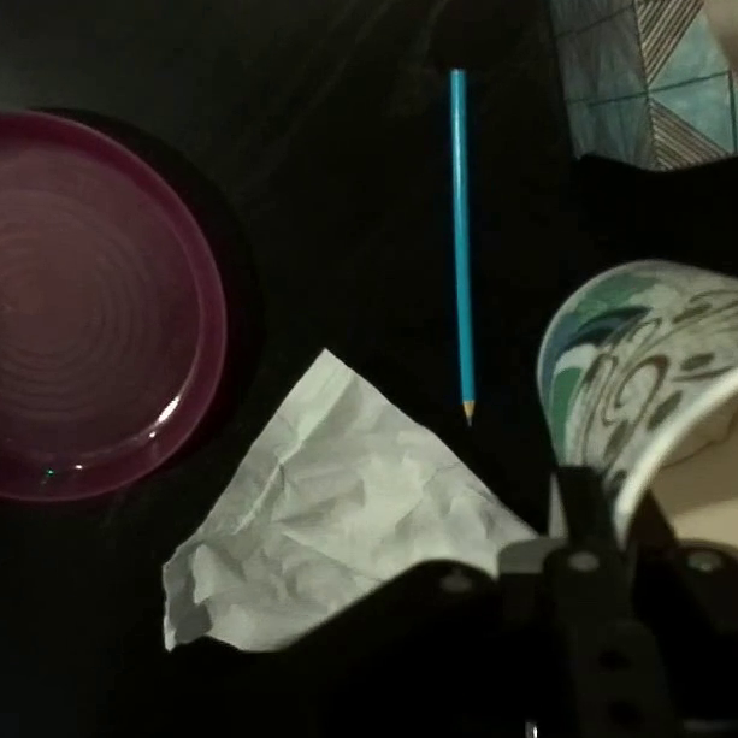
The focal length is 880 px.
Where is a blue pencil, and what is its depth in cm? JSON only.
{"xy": [460, 241], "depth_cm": 43.2}
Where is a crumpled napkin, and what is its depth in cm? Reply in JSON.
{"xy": [341, 519], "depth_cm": 46.8}
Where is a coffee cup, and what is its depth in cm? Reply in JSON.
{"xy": [689, 344], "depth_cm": 16.7}
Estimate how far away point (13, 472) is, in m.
0.446
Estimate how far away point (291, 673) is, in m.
0.102
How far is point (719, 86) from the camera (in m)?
0.298
